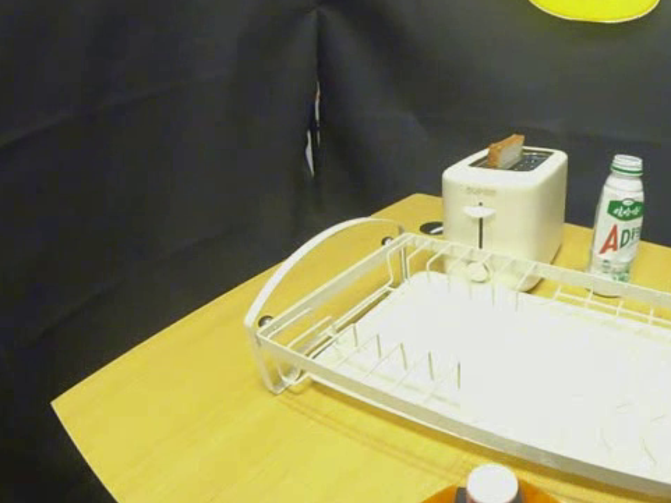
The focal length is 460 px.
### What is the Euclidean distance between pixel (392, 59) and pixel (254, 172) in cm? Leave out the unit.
42.9

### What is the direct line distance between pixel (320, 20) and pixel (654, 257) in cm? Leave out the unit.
100.2

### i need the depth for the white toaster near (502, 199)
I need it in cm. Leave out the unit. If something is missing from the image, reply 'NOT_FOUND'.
46.8

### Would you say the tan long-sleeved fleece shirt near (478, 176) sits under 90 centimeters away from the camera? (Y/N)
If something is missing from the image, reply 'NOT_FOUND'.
NOT_FOUND

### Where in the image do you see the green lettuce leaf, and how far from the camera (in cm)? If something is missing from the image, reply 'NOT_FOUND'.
NOT_FOUND

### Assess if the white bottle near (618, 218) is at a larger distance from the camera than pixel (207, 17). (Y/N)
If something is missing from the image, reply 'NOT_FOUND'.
N

